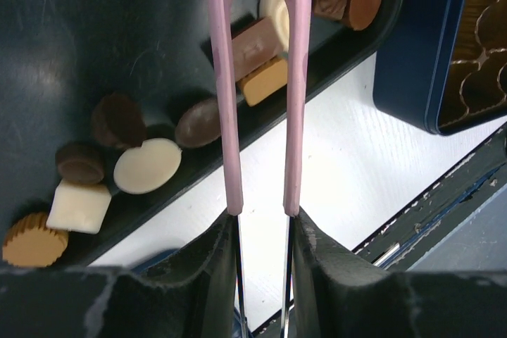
Prompt: Suppose someone pokes the dark tray @ (60, 52) so it slides right in the picture; does it go toward the centre or away from the centre of the frame?
Response: toward the centre

Prompt: Viewing the camera frame correctly, on which side of the gripper is the white cube @ (82, 201), left or right?
Response: left

Prompt: With pixel x growing to the right, is the gripper's x-coordinate smaller or larger than the white cube @ (82, 201)'s in the camera image?
Response: larger

